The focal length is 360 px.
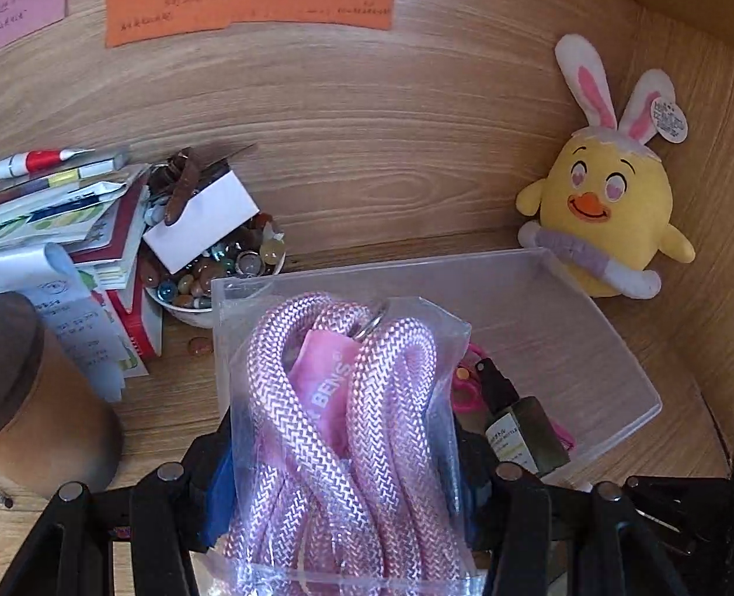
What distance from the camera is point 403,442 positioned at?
9.2 centimetres

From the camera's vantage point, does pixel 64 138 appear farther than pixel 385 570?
Yes

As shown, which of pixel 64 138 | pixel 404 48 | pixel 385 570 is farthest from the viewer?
pixel 404 48

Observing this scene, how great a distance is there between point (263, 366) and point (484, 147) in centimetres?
32.7

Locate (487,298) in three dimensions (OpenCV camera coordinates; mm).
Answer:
(99, -1, 285)

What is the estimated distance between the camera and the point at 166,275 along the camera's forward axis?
214 mm

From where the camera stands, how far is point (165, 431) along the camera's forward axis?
19.8cm

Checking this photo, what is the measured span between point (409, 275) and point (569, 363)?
0.512 ft

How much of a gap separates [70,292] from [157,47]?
0.172 metres

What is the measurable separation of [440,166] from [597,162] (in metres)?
0.161

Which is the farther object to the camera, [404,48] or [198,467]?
[404,48]

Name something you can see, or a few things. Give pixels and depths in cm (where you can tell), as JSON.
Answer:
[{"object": "clear plastic box", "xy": [598, 336]}, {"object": "brown lidded jar", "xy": [8, 396]}, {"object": "yellow chick plush", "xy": [604, 208], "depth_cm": 27.8}]

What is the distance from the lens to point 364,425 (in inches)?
3.59

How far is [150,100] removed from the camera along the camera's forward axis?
0.192 meters

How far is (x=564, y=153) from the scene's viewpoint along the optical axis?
323mm

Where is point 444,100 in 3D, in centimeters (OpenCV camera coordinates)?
(7.1, -17.5, 28.0)

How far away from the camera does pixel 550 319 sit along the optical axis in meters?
0.274

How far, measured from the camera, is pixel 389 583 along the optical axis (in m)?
0.069
